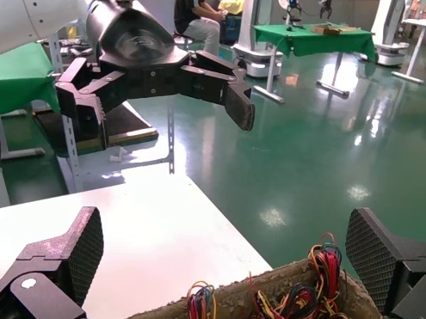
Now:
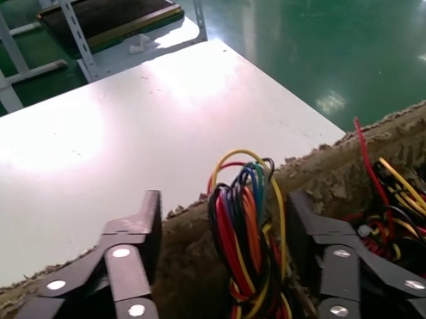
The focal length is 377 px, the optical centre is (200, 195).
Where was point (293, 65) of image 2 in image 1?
[240, 188]
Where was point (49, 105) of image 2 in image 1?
[48, 204]
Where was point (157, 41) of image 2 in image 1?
[133, 154]
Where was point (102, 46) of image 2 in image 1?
[87, 151]
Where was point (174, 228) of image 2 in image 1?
[169, 311]
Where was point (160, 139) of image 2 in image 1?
[135, 246]
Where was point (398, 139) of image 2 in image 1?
[269, 283]
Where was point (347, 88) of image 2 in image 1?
[281, 215]
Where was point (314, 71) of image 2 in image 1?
[257, 196]
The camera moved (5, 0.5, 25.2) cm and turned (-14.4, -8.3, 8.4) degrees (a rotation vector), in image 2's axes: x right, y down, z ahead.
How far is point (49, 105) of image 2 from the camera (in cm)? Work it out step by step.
Same point in image 1: (48, 204)
Lens distortion: small
Without the rotation = (48, 204) rotated by (14.4, 8.3, -8.4) degrees = (102, 128)
Disparity in x = 102 - 49 = 53 px
Pixels from centre = 102 - 200 = -98 px
Depth = (focal length × move right - pixels from centre × move ahead) / disparity = (377 × 5 - (-98) × 25.2) / 53 = (1885 - (-2469.6)) / 53 = 4354.6 / 53 = 82.2 cm
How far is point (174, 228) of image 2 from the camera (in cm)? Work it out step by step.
Same point in image 1: (169, 311)
Lens distortion: small
Without the rotation = (169, 311) rotated by (14.4, 8.3, -8.4) degrees = (234, 212)
Disparity in x = 234 - 174 = 60 px
Pixels from centre = 234 - 200 = 34 px
Depth = (focal length × move right - pixels from centre × move ahead) / disparity = (377 × 5 - 34 × 25.2) / 60 = (1885 - 856.8) / 60 = 1028.2 / 60 = 17.1 cm
